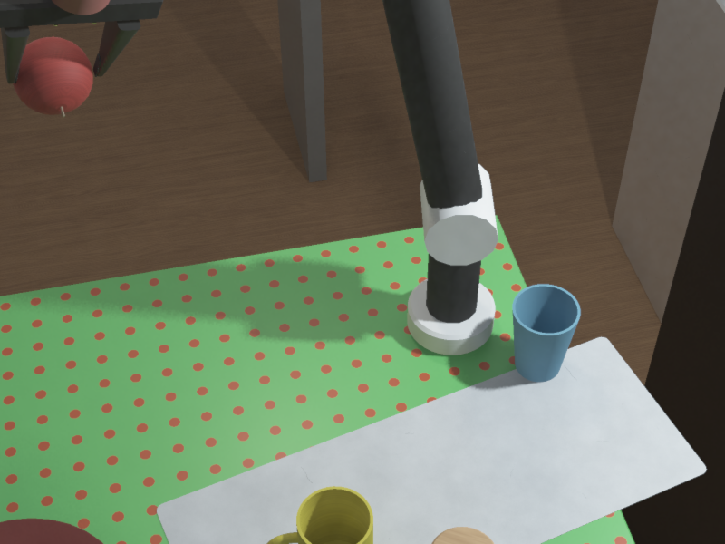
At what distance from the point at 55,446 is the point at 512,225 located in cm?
157.9

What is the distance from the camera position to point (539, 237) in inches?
106.76

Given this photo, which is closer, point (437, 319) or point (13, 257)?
point (437, 319)

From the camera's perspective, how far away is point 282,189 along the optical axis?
2.817 meters

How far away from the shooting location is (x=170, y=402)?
54.13 inches

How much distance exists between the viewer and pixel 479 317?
4.627ft

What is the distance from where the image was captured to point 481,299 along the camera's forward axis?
4.688ft

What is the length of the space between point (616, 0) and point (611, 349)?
2.095 m

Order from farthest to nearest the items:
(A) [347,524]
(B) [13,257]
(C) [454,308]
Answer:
(B) [13,257]
(C) [454,308]
(A) [347,524]

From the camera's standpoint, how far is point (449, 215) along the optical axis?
1.261m

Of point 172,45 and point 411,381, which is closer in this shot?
point 411,381

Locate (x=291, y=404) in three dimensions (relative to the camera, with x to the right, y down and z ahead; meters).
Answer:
(-0.079, 0.148, 1.372)

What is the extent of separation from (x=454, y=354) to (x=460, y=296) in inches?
3.18

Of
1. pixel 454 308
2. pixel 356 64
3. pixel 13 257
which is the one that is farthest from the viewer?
pixel 356 64

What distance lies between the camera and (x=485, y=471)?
1.310m

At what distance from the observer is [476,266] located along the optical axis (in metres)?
1.349

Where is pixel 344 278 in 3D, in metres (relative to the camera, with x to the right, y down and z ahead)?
(-0.022, 0.008, 1.499)

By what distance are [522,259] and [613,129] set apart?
1.634 feet

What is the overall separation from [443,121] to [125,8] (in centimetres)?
31.7

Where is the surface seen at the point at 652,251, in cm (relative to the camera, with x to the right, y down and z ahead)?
(59.4, -4.2, 252.2)

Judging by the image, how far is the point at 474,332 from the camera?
1.397 m

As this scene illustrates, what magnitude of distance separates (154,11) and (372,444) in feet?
1.708

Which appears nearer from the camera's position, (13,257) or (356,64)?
(13,257)
